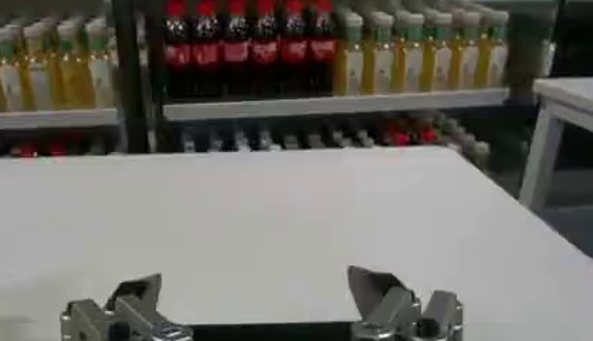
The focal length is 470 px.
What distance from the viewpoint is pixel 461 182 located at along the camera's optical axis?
0.593m

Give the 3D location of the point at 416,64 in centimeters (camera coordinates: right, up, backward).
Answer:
(29.2, 26.1, -120.8)

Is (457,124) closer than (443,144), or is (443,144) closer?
(443,144)

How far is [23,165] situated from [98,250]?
27.5 centimetres

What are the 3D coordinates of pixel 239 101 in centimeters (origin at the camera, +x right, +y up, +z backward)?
(-14.3, 16.7, -114.4)

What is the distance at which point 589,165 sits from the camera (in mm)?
2417

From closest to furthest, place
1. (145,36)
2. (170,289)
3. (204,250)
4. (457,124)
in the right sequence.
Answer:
(170,289), (204,250), (145,36), (457,124)

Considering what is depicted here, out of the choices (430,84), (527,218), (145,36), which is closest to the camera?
(527,218)

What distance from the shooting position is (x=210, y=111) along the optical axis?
1140 mm

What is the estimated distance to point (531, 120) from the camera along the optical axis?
127.1 cm

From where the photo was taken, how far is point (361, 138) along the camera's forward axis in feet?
4.422

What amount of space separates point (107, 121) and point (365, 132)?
2.319 ft

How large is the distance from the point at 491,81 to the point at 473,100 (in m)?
0.070

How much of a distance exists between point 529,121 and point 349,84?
489mm

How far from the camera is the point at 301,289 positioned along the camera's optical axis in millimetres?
388

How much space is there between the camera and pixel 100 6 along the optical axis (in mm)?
1288

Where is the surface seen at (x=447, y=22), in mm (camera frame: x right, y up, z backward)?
(361, 357, -1186)

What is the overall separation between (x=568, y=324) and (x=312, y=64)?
0.916 metres

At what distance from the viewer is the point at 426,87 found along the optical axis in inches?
48.79

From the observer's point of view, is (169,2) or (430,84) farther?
(430,84)

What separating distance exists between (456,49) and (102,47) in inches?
33.91

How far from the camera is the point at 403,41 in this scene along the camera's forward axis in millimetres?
1193

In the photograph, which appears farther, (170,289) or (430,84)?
(430,84)
